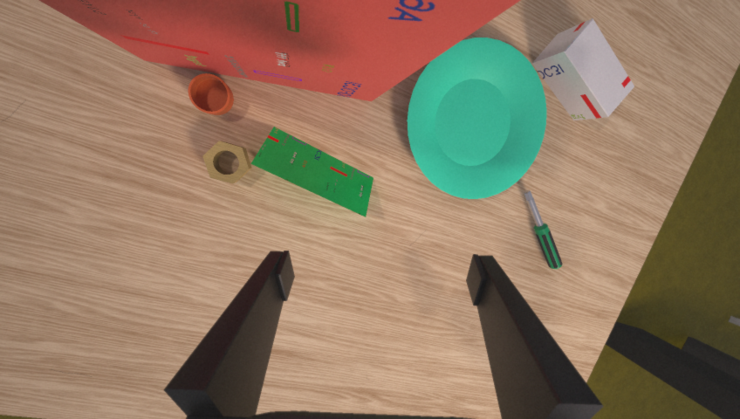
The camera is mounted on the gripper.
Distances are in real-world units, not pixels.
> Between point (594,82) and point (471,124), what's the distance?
12 centimetres
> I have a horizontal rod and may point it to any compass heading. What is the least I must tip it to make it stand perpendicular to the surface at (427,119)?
66°
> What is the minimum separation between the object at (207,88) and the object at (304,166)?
4 centimetres
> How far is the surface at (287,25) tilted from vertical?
0°
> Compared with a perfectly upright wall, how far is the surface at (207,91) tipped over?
90°
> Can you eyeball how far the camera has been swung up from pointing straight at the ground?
17°
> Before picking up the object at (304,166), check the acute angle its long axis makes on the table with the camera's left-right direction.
27°
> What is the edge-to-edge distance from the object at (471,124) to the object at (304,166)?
4 centimetres
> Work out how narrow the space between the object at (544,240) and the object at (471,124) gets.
2 centimetres
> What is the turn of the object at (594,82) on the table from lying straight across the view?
42°
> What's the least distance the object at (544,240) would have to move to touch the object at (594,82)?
9 centimetres
